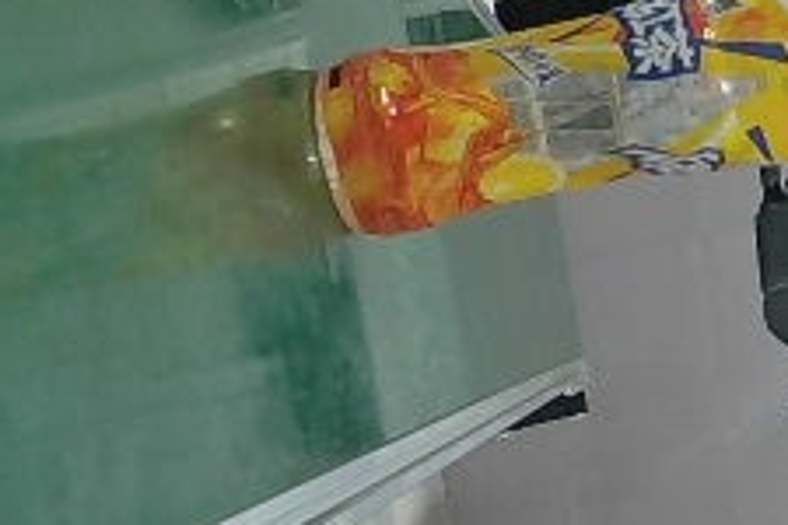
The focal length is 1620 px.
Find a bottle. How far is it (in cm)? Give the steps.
Pixel: (772, 64)
Edges: (634, 1), (665, 173)
Apparent span = √((665 − 634)² + (173 − 1)²) = 175 px
Real span ≈ 6.2 cm
Depth = focal length × real span / apparent span = 1620 × 6.2 / 175 = 57.4 cm
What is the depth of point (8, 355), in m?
0.28
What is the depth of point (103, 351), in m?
0.32
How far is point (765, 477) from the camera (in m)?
1.65
